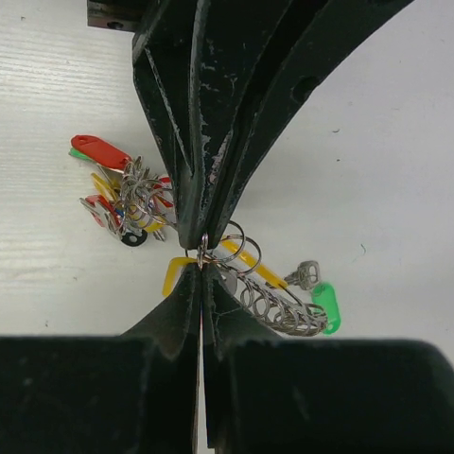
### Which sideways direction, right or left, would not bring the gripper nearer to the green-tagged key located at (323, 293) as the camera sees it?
left

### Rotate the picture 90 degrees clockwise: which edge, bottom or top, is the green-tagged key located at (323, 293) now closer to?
bottom

